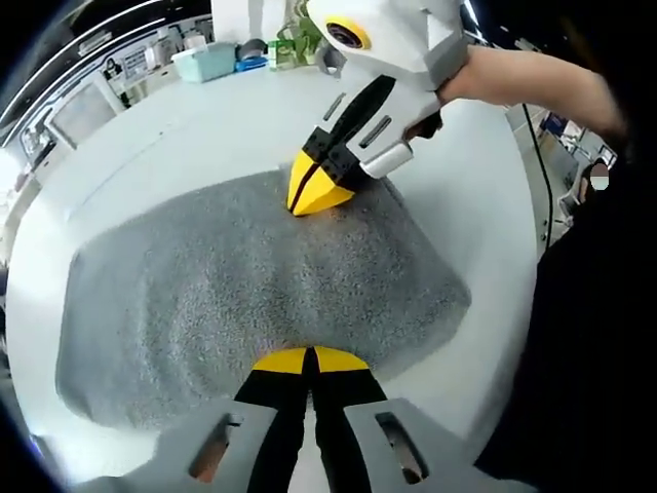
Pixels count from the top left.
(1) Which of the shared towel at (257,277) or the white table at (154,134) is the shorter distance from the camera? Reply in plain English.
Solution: Out of the shared towel at (257,277) and the white table at (154,134), closest to the camera is the shared towel.
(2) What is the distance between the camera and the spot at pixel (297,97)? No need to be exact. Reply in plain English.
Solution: The estimated depth of the spot at pixel (297,97) from the camera is 0.33 metres.
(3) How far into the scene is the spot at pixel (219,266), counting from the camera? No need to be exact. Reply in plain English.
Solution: From where the picture was taken, the spot at pixel (219,266) is about 0.15 metres away.
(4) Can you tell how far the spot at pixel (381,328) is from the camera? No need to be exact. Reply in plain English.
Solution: Looking through the camera, the spot at pixel (381,328) is about 0.13 metres away.
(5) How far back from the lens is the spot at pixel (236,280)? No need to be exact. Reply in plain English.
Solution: The camera depth at the spot at pixel (236,280) is 0.15 metres.
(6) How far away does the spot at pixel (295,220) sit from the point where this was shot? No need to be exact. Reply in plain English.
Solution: The spot at pixel (295,220) sits 0.18 metres from the camera.
